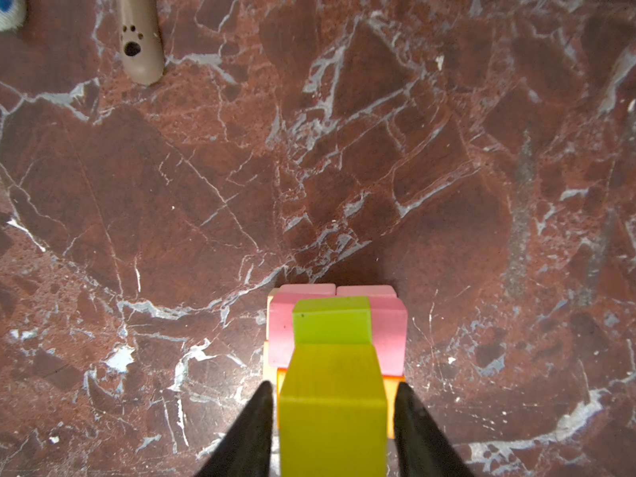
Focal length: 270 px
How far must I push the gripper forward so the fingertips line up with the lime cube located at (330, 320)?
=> 1.6 cm
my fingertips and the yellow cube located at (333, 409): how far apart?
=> 2.2 cm
